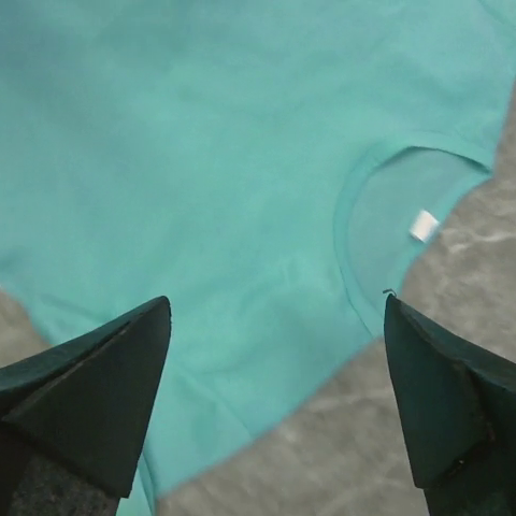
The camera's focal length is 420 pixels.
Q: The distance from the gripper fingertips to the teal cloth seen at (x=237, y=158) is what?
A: 7.7 inches
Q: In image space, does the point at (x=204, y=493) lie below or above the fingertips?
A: below
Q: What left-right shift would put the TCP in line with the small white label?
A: right: 4.7 inches
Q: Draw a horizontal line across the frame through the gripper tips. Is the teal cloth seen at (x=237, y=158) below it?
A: no
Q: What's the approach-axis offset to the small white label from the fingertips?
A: 6.7 inches
